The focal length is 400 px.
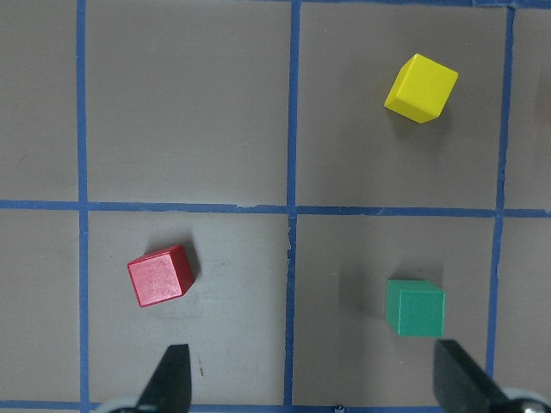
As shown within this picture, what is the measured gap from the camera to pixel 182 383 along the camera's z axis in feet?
0.444

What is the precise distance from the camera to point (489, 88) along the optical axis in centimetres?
45.9

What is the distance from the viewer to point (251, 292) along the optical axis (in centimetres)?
47.1

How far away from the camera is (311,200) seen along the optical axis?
1.525 feet

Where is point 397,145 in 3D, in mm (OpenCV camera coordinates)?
(138, -72, 462)

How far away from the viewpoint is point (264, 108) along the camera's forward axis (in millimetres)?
458

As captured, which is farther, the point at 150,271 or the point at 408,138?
the point at 408,138

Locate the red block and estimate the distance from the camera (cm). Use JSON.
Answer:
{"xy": [160, 275], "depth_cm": 41.6}

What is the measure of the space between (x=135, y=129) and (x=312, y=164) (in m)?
0.208

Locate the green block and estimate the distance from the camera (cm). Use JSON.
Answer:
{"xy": [415, 307], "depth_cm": 42.2}

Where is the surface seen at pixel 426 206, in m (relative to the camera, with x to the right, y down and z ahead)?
(0.174, -0.001, 0.467)

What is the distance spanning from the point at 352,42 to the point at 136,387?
0.477 meters

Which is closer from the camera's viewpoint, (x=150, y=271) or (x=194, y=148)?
(x=150, y=271)

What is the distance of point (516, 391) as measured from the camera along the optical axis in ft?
1.582

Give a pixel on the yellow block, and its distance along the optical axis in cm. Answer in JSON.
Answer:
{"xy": [420, 89], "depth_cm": 40.9}

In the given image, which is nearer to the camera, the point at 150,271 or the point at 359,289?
the point at 150,271

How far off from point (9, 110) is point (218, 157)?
0.801 ft

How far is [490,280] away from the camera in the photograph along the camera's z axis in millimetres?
473

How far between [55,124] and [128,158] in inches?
3.60

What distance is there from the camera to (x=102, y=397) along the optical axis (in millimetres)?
477
